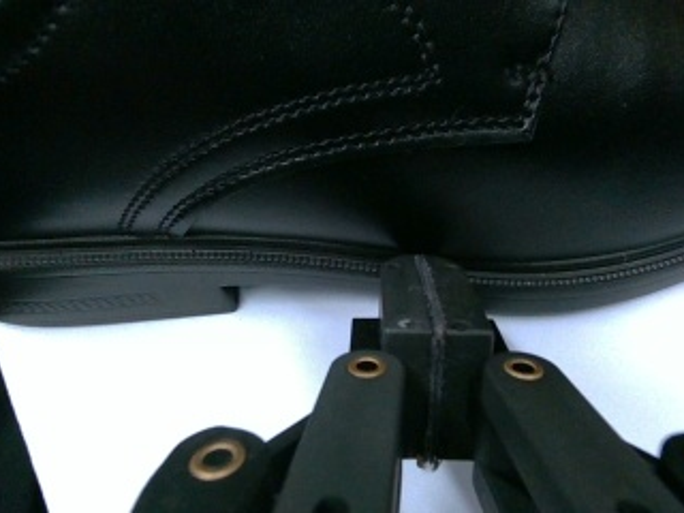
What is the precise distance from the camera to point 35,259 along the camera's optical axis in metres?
0.134

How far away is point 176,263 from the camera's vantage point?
0.364ft

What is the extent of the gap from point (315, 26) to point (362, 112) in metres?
0.019

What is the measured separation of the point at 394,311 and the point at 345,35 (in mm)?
52

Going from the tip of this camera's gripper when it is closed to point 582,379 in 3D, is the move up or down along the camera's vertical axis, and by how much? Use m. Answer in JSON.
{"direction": "down", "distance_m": 0.030}

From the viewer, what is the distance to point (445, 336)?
0.074 meters

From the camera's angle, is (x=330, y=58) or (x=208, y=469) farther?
(x=330, y=58)

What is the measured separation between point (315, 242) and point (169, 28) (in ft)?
0.170

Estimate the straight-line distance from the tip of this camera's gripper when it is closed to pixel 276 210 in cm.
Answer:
3.7

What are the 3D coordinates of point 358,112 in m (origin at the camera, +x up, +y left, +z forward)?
(0.030, -0.003, 0.097)

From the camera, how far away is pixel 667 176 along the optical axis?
4.23 inches

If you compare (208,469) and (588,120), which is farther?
(588,120)

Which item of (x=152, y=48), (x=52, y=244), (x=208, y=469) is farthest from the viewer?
(x=52, y=244)

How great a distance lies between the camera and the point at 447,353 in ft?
0.245

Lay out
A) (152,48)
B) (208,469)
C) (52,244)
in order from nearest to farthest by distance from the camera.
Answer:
(208,469) < (152,48) < (52,244)

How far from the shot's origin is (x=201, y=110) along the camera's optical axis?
0.325 feet

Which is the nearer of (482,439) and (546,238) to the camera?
(482,439)

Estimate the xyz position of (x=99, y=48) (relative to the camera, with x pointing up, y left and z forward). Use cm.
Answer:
(3.9, 4.5, 8.9)

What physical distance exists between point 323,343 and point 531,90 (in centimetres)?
10.2

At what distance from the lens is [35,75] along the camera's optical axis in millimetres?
94

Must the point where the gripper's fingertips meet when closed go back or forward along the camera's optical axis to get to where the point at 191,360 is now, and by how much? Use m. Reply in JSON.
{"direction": "forward", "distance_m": 0.052}

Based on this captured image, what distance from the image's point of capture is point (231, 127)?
3.97 inches

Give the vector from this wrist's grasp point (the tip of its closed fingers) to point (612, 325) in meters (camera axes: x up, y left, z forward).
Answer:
(-0.014, -0.065, 0.023)

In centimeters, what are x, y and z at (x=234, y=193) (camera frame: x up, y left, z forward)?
(1.5, 2.6, 11.3)

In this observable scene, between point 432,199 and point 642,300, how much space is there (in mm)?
79

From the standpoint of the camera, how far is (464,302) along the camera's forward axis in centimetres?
8.2
